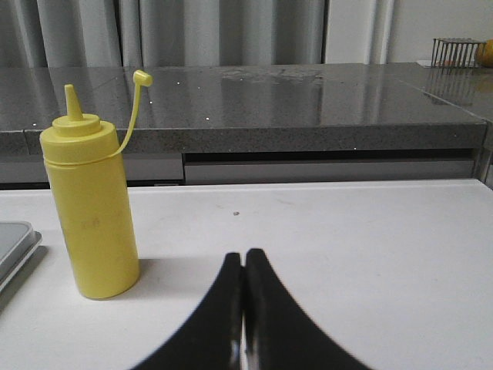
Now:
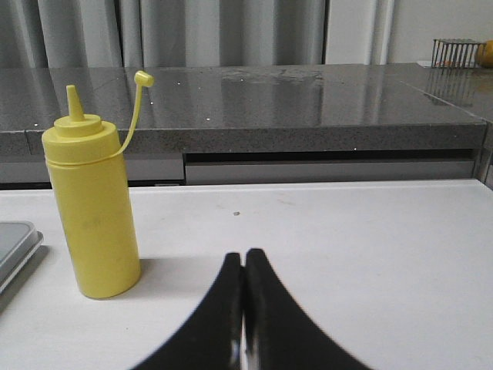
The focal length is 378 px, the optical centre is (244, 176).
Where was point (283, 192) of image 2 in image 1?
[282, 192]
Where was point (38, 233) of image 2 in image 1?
[37, 234]
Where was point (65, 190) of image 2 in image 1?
[63, 190]
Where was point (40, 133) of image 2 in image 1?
[38, 133]
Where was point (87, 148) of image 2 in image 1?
[85, 148]
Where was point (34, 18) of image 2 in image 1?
[33, 17]
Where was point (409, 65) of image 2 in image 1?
[409, 64]
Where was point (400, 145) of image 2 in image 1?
[400, 144]
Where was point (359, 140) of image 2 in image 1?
[359, 140]
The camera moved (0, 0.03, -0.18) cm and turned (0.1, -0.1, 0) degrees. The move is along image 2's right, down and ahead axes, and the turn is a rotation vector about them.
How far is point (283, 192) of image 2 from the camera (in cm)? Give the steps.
In image 1: (282, 192)
Lens distortion: small
Without the rotation = (282, 192) rotated by (-0.1, 0.1, 0) degrees = (283, 193)
Shift in y = 193 - 192 = 1 px, too small to triangulate
Depth by eye ≈ 57.6 cm
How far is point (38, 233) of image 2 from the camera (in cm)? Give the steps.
In image 1: (37, 234)
Lens distortion: small
Without the rotation = (37, 234) rotated by (-0.1, 0.1, 0) degrees = (38, 235)
Shift in y = 235 - 233 = 2 px, too small to triangulate
Depth by eye ≈ 44.0 cm
